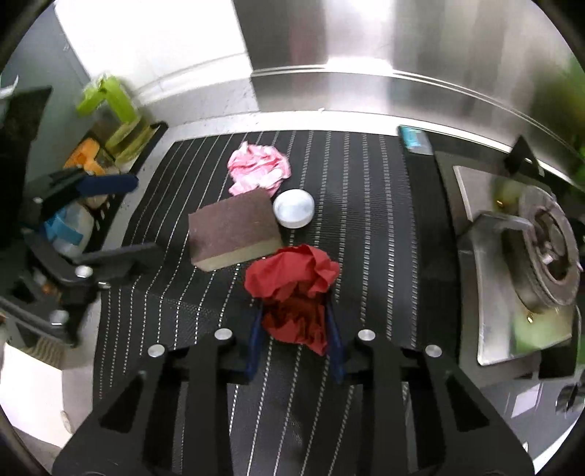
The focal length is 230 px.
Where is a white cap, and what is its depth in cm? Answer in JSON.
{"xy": [293, 209], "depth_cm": 17.9}
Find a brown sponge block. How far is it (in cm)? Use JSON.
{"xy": [232, 229], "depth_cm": 16.5}
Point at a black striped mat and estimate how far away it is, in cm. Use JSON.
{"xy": [366, 227], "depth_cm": 17.7}
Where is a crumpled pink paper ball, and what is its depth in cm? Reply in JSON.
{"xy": [260, 172], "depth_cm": 18.5}
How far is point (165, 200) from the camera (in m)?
0.227
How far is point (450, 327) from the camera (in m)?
0.127
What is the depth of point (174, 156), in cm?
26.2
